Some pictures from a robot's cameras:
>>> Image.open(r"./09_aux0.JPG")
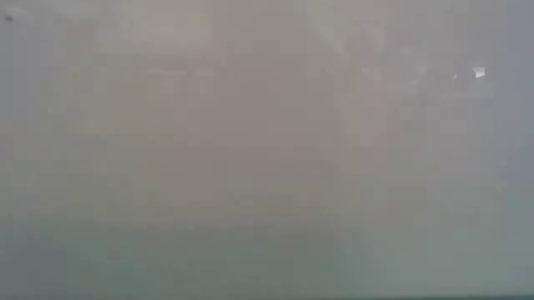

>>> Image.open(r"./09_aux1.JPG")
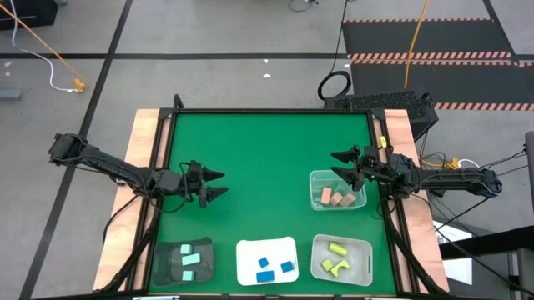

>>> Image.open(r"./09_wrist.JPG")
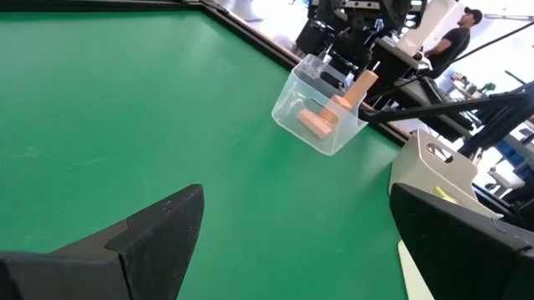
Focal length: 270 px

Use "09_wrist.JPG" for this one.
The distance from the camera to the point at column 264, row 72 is 22.4 in.
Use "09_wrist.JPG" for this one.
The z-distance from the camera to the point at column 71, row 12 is 15.0 in.
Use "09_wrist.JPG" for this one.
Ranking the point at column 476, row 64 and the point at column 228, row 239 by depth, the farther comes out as the point at column 476, row 64.
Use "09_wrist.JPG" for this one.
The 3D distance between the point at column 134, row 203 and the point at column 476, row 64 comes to 218.4 in.
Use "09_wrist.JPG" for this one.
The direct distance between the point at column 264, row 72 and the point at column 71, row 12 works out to 12.9 in.
